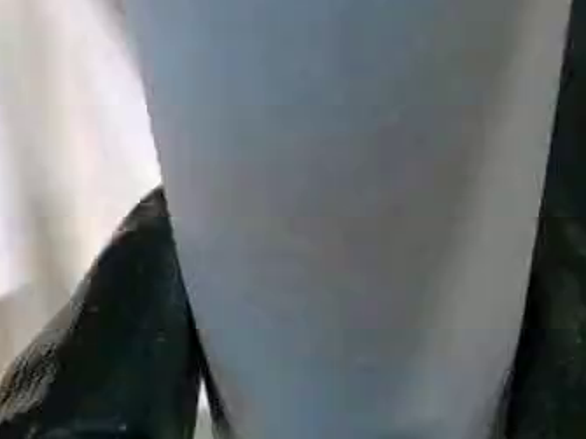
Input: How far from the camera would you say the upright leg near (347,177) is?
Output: 5.6 cm
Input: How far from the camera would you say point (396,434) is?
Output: 7.5 cm
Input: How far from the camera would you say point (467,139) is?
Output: 5.5 cm
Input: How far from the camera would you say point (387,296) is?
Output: 6.3 cm
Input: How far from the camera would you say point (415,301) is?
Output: 6.3 cm
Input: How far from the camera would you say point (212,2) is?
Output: 5.0 cm
